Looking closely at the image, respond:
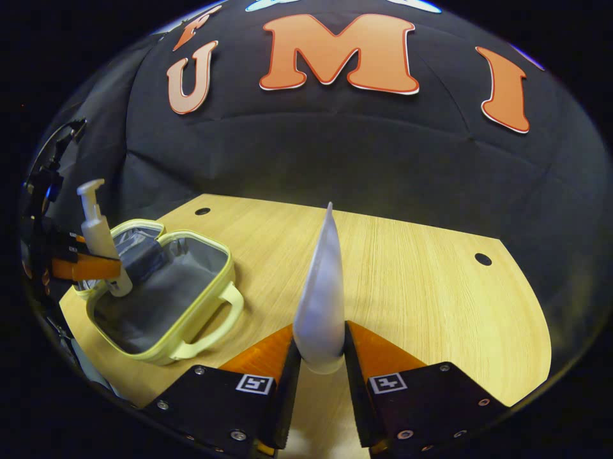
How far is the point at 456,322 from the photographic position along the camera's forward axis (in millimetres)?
248

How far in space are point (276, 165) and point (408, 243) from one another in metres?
0.414

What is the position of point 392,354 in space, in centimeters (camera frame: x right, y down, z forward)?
(4.5, 7.5, 8.3)

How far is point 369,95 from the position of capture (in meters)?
0.332

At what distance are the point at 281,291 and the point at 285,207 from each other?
12.93 inches

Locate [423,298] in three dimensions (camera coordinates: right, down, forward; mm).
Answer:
(209, 141, 309)

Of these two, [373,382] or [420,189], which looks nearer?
[373,382]

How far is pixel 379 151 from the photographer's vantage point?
41.8cm

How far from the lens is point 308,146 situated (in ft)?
1.535

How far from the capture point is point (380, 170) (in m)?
0.451

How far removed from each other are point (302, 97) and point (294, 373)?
1.705 ft

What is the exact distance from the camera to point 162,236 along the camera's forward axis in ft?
1.176

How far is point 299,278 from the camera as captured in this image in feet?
1.207

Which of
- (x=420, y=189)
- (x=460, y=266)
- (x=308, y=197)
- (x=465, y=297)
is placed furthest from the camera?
(x=308, y=197)

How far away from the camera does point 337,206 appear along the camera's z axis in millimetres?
567

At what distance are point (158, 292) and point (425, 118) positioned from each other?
2.211 ft

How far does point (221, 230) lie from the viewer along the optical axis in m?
0.509

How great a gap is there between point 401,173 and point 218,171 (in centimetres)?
54.3

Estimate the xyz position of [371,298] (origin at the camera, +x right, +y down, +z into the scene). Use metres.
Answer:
(0.111, 0.134, 0.321)

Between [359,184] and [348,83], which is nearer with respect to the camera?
[348,83]

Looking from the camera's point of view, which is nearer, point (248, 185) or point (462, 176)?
point (462, 176)

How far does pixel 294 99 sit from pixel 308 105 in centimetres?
4.0

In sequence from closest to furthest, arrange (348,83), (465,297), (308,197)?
(465,297) → (348,83) → (308,197)
